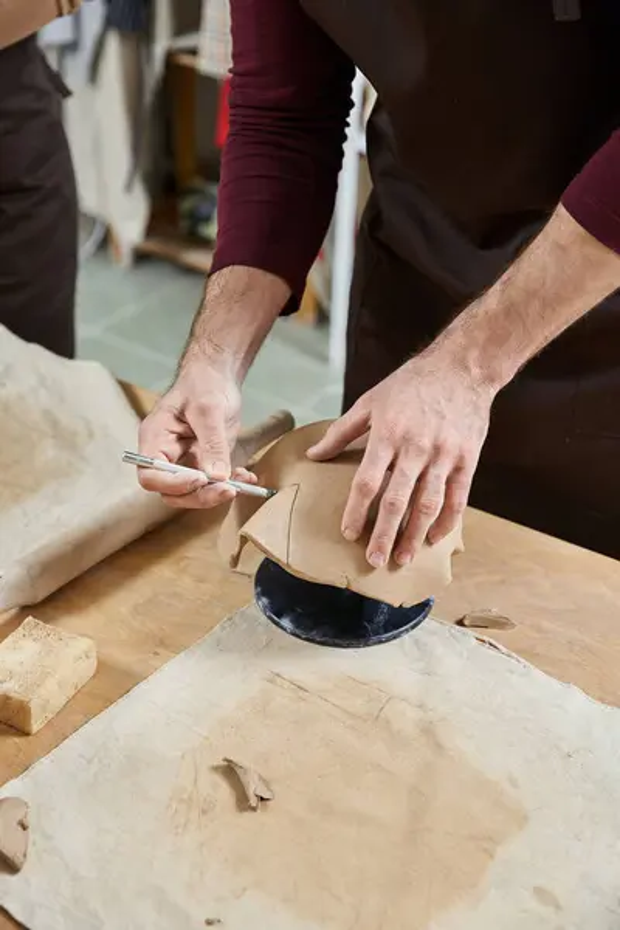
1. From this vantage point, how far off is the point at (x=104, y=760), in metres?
It's about 1.256 m away.
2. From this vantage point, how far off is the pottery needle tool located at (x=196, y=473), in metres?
It's about 1.350 m away.
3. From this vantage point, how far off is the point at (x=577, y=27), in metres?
It's about 1.394 m away.
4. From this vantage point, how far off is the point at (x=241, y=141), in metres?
It's about 1.566 m away.
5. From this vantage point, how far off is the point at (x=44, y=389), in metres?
It's about 1.673 m away.
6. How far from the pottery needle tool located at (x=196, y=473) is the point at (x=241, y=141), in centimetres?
About 38.5 cm apart.
